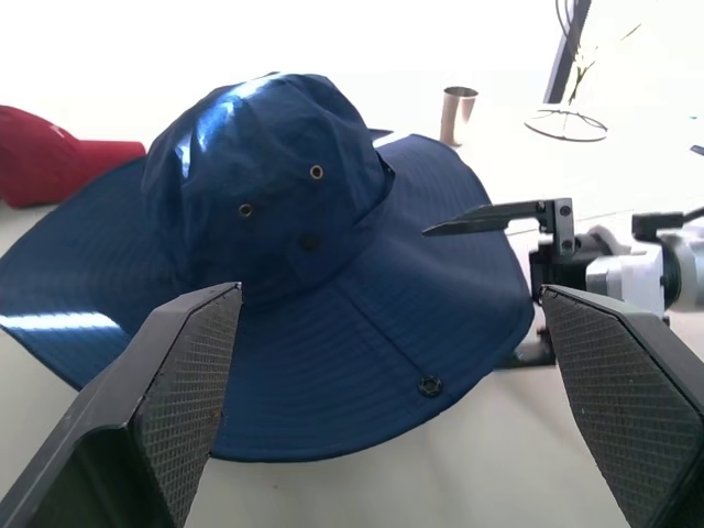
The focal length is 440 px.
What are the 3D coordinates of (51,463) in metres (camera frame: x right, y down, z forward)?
(-0.038, 0.025, 0.054)

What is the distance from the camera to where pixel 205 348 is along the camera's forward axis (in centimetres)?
8.0

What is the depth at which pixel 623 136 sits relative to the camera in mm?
741

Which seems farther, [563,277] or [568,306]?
[563,277]

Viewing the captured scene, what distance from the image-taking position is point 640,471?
6.9cm

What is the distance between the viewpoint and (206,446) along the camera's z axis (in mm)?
79

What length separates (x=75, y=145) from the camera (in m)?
0.496

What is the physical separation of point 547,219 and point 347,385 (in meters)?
0.151

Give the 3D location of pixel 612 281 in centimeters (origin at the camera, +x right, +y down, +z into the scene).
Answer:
(13.5, 0.8, 22.3)

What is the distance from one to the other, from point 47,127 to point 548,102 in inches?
32.03

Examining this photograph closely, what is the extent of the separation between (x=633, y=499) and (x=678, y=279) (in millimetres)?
215

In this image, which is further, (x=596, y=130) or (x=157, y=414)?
(x=596, y=130)

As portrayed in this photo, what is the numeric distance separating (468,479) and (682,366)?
206 millimetres

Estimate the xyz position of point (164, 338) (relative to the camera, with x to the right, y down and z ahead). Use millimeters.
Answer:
(-30, 12, 70)

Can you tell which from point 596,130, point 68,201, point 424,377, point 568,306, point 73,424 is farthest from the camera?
point 596,130

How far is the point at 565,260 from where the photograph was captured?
24.1 cm

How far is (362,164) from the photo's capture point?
229 millimetres

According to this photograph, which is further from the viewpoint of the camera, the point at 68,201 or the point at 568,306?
the point at 68,201

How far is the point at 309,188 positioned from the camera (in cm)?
20.7

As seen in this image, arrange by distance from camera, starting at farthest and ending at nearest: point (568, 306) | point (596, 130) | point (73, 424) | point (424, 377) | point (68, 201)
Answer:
point (596, 130) → point (68, 201) → point (424, 377) → point (568, 306) → point (73, 424)

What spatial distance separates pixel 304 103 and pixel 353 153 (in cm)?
3.4

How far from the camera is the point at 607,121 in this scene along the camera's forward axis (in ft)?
2.592
